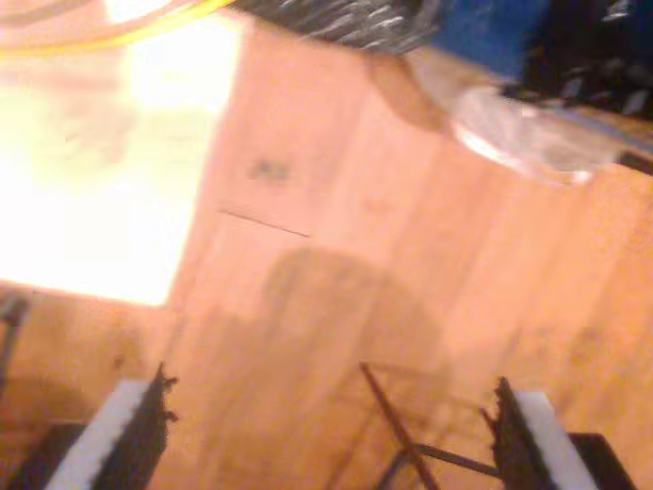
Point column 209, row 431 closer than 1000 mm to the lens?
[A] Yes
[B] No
A

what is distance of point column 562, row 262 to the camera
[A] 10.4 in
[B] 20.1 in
B

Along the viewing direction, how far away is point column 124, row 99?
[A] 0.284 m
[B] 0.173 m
A

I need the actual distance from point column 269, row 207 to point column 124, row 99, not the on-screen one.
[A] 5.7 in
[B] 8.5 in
A

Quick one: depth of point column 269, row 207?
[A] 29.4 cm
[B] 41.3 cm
B

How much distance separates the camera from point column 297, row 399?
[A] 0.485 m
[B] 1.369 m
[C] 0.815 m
A

